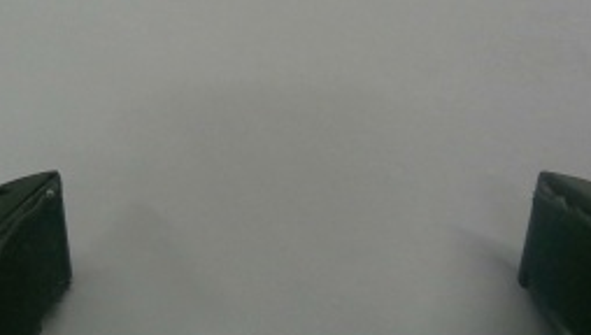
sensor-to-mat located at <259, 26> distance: 147 mm
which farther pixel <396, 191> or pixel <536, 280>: pixel <396, 191>
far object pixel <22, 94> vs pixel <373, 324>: pixel <22, 94>
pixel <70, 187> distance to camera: 111 mm
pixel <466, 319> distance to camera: 101 mm
